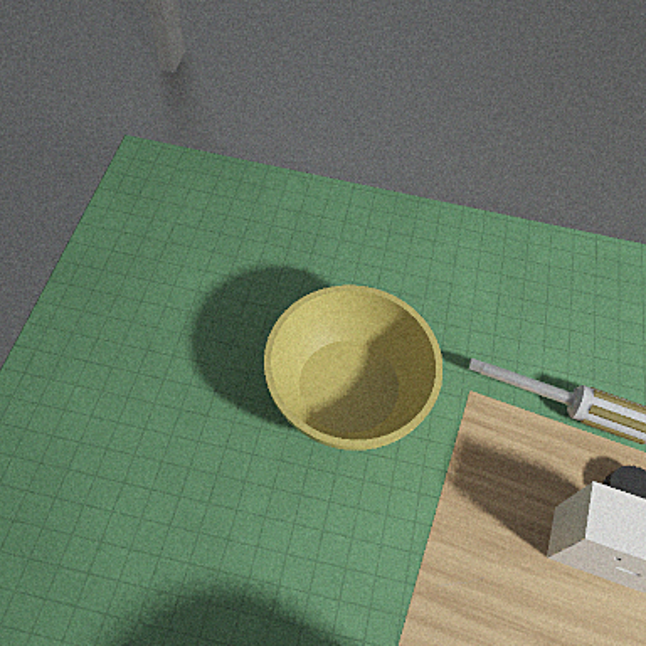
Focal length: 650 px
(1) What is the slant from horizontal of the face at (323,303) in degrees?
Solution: 75
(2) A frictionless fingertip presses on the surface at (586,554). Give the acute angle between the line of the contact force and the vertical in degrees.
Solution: 90
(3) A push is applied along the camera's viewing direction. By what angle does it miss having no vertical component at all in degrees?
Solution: 60
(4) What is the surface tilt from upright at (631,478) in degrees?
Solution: 90
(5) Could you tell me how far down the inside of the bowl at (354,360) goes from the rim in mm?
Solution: 40
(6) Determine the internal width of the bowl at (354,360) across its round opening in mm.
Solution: 111
